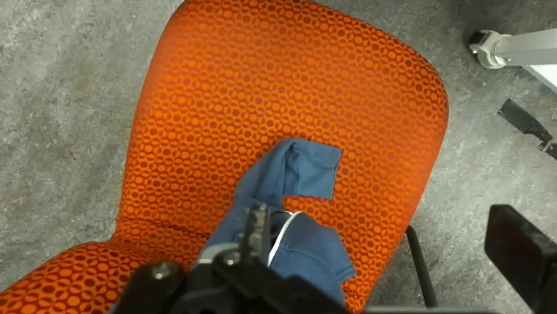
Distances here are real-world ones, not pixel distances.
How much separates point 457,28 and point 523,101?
0.28 metres

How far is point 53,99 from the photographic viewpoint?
3.993 feet

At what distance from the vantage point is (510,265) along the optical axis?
0.449 ft

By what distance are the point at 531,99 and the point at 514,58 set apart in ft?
0.73

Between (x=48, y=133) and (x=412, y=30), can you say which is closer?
(x=412, y=30)

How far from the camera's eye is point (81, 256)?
0.51 metres

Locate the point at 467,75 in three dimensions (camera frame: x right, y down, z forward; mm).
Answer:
(530, -228, 1114)

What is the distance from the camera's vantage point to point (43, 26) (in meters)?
1.18

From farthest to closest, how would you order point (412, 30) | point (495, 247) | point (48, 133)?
point (48, 133), point (412, 30), point (495, 247)

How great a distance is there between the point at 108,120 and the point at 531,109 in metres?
1.22

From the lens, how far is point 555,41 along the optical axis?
78.1 cm

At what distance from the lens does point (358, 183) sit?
66.8 centimetres

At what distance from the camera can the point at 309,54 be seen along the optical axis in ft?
2.16

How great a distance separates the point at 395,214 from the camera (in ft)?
2.16

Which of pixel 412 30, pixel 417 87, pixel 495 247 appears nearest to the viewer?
pixel 495 247

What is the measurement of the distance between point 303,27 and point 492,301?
1.05m

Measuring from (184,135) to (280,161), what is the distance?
16.5 centimetres

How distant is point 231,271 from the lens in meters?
0.11

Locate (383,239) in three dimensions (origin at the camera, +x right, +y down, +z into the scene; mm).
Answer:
(177, 139, 668)

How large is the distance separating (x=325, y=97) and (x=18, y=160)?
3.465 feet

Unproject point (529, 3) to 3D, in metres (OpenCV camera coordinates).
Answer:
(0.687, -0.422, 1.083)

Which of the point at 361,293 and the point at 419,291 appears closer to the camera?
the point at 361,293
